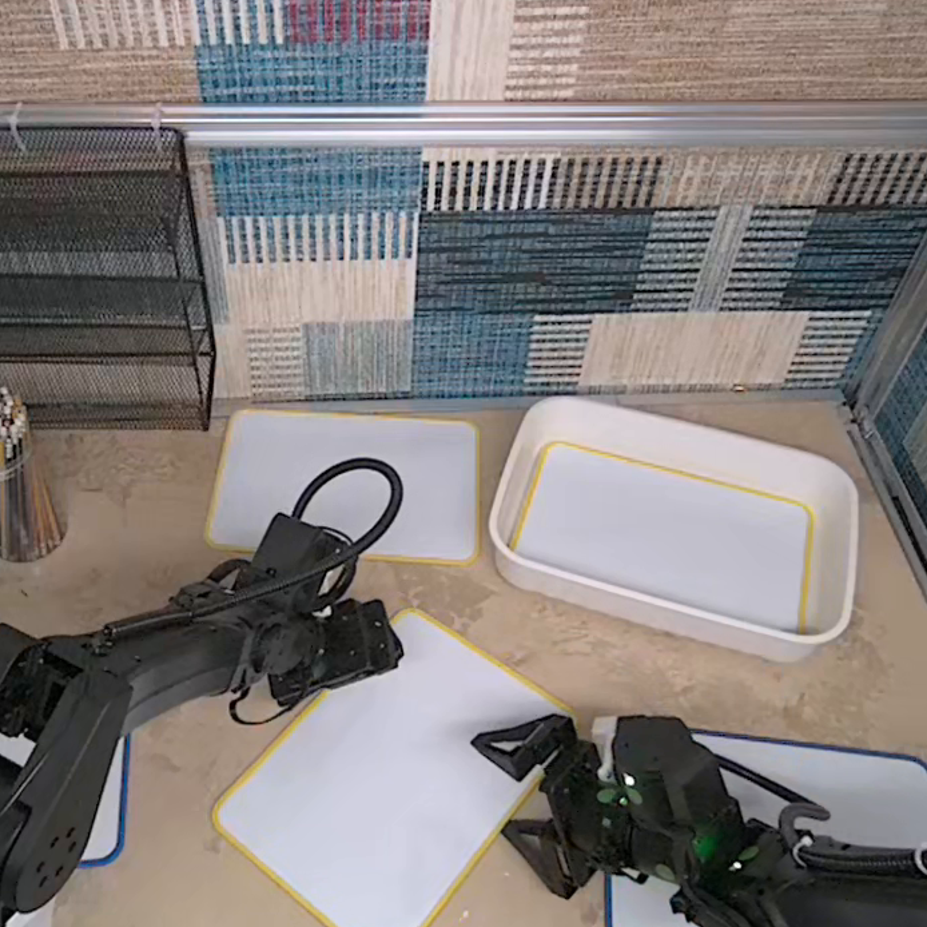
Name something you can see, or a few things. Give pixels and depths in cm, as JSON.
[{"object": "black mesh shelf rack", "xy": [55, 266], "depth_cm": 111.5}]
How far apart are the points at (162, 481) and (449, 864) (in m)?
0.535
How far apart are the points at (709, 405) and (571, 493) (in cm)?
25.2
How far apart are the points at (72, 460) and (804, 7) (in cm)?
87.6
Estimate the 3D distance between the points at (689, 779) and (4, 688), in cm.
44.4
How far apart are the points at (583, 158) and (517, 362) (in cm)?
27.1
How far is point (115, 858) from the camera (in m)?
0.895
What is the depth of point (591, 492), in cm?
113.9
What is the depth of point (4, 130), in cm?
93.6
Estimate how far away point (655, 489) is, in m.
1.137
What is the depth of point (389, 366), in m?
1.234
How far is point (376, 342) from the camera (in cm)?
120.8
